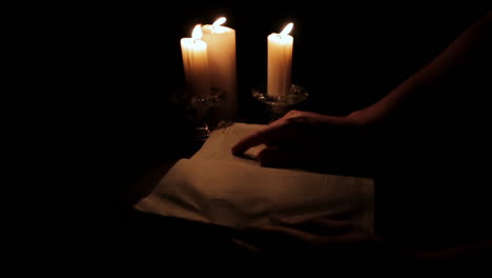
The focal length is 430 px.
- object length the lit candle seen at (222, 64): 16.0 cm.
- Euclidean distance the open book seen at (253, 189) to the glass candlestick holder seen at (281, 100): 21.7 cm.
